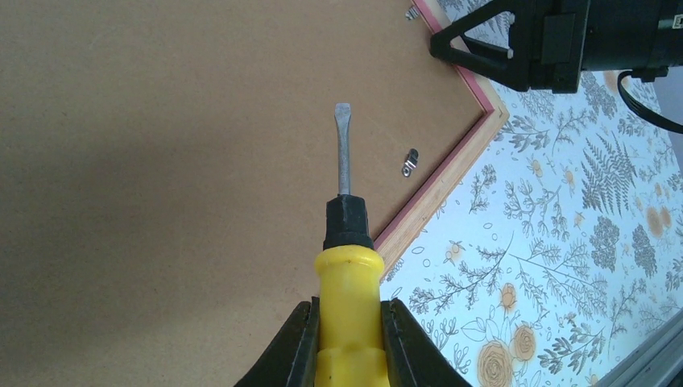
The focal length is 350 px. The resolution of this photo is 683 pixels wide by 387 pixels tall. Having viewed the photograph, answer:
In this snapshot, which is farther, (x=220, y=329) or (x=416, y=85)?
(x=416, y=85)

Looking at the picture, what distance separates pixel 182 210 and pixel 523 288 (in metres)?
0.27

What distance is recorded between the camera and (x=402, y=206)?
0.23m

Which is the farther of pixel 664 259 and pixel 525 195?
pixel 664 259

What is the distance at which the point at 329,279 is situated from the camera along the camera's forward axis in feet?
0.29

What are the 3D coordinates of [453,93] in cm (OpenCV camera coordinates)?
(8.9, -8.0, 28.2)

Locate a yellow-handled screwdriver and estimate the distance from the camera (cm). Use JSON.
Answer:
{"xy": [348, 266], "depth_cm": 8.8}

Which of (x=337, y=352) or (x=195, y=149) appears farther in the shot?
(x=195, y=149)

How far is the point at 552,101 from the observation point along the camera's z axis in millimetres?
376

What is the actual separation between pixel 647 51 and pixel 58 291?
0.33 metres

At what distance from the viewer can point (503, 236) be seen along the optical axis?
0.954ft

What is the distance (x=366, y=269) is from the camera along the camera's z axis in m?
0.09

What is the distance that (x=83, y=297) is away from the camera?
0.476ft

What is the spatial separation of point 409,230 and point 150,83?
0.17 m

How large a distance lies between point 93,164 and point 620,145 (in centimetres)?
55.1

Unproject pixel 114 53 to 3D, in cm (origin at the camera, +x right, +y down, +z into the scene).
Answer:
(-11.2, -6.8, 16.9)

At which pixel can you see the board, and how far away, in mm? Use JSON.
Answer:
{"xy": [161, 161], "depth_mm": 170}

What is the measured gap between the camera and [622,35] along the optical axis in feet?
0.67

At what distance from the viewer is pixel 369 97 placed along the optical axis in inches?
9.20
